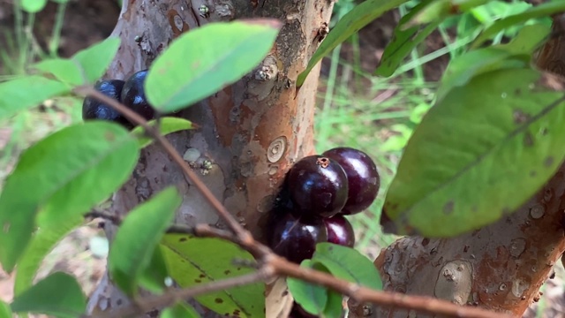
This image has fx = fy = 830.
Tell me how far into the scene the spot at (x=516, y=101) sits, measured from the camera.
I'd estimate 178 millimeters.
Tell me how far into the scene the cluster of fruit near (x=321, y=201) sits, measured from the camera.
I'd estimate 289 millimeters.
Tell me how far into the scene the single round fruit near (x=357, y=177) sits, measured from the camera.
I'd estimate 305 millimeters.
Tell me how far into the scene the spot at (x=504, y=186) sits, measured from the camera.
I'd estimate 177 millimeters.
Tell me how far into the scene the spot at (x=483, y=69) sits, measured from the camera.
I'd estimate 179 millimeters.
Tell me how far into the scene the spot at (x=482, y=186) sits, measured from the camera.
I'd estimate 179 millimeters.
